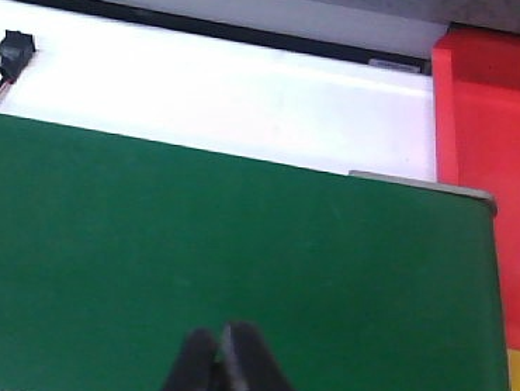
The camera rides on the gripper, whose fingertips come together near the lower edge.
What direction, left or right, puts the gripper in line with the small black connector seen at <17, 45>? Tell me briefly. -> Hmm, left.
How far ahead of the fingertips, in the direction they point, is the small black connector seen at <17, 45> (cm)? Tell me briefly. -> Roughly 39.9 centimetres ahead of the tips.
